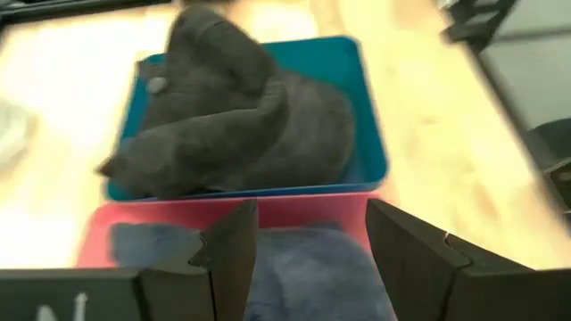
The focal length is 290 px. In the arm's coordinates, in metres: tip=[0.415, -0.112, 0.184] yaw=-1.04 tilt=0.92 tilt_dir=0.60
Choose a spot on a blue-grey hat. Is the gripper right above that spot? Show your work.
Blue-grey hat: pixel (303, 271)
Where the gripper would land: (318, 279)
Error right in the image ≈ -0.011 m
Error up in the image ≈ 0.005 m
Image right, in the arm's axes = (cos(yaw), sin(yaw)) = (cos(-1.04), sin(-1.04)) = (0.506, -0.862)
Image up, in the arm's axes = (-sin(yaw), cos(yaw)) = (0.862, 0.506)
Move = error right × image right + error up × image up = -0.011 × (0.506, -0.862) + 0.005 × (0.862, 0.506) = (-0.001, 0.012) m
Goal = tip + move = (0.415, -0.112) + (-0.001, 0.012) = (0.414, -0.100) m
Distance to move = √((-0.001)² + 0.012²) = 0.012 m
Lined up (within 0.02 m)? 0.012 < 0.02, so yes
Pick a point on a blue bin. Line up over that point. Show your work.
Blue bin: pixel (370, 126)
Where the gripper would land: (318, 279)
Error right in the image ≈ 0.059 m
Error up in the image ≈ 0.140 m
Image right, in the arm's axes = (cos(yaw), sin(yaw)) = (cos(-1.04), sin(-1.04)) = (0.506, -0.862)
Image up, in the arm's axes = (-sin(yaw), cos(yaw)) = (0.862, 0.506)
Move = error right × image right + error up × image up = 0.059 × (0.506, -0.862) + 0.140 × (0.862, 0.506) = (0.151, 0.020) m
Goal = tip + move = (0.415, -0.112) + (0.151, 0.020) = (0.566, -0.092) m
Distance to move = √(0.151² + 0.020²) = 0.152 m
Already lined up (within 0.02 m)? 0.152 ≥ 0.02, so no
